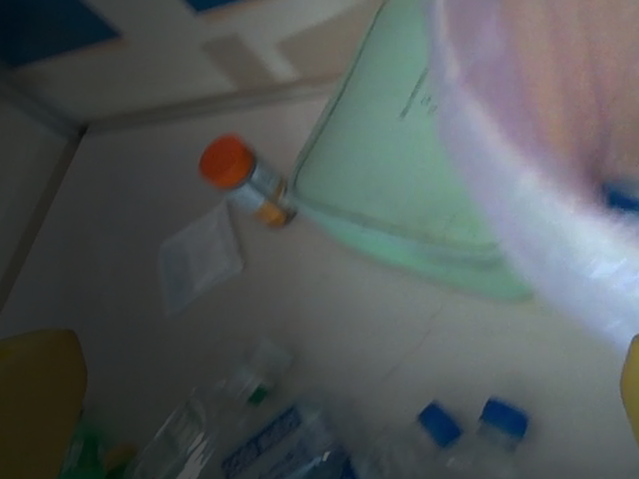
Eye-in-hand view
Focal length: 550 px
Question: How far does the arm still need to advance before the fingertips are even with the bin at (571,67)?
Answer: Approximately 238 mm.

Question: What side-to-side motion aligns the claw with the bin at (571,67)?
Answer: Probably 127 mm to the right.

